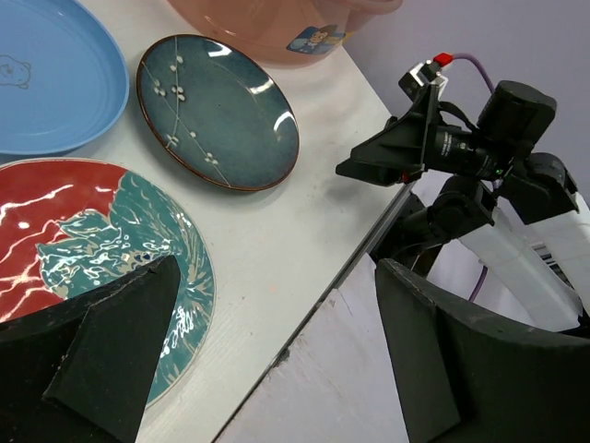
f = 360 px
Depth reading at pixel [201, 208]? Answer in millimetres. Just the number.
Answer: 388
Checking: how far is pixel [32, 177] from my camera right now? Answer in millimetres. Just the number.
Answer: 281
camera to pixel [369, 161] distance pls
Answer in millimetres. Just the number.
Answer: 415
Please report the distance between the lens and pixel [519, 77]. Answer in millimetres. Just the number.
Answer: 643
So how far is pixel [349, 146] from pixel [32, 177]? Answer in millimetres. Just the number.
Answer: 448
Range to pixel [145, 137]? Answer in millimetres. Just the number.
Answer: 378
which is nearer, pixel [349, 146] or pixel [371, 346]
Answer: pixel [371, 346]
